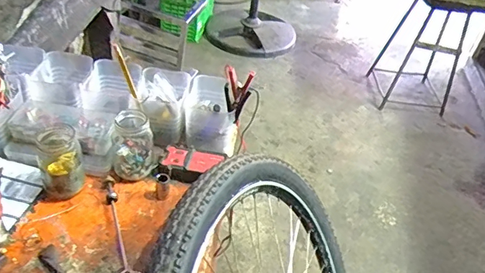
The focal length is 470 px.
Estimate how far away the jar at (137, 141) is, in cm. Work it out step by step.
Opposite edges: (135, 109), (133, 181)
True size ≈ 11.5 cm
Size in the image = √((135 − 133)² + (181 − 109)²) = 72 px
Depth = focal length × true size / size in the image = 470 × 11.5 / 72 = 75.1 cm
